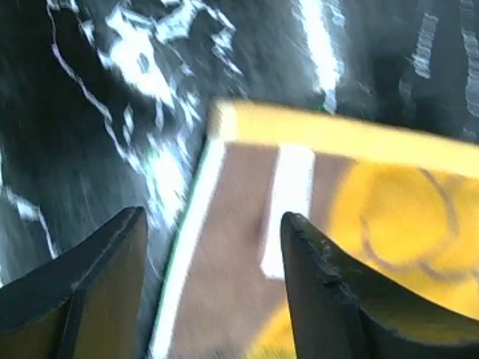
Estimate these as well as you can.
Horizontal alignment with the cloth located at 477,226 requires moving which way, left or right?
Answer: right
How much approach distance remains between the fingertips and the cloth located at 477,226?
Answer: ~6.6 centimeters
